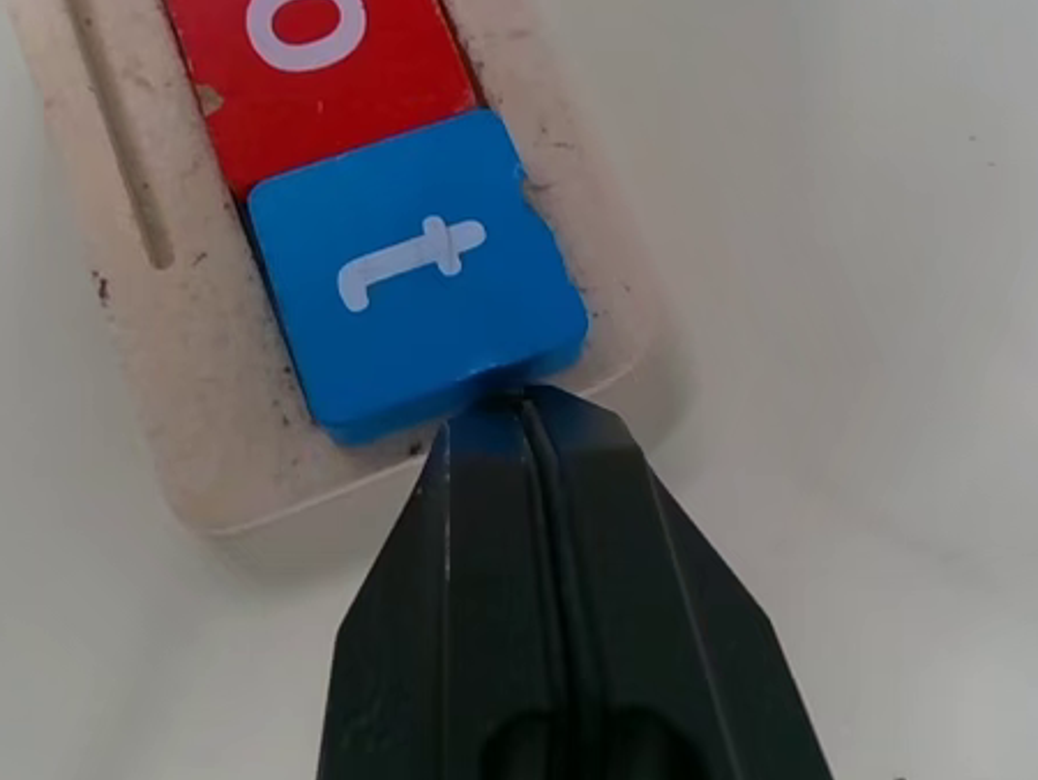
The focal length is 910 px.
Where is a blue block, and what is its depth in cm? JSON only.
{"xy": [423, 289], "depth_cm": 9.8}
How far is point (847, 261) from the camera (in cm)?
11.5
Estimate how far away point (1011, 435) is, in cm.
11.1
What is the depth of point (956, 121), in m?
0.12
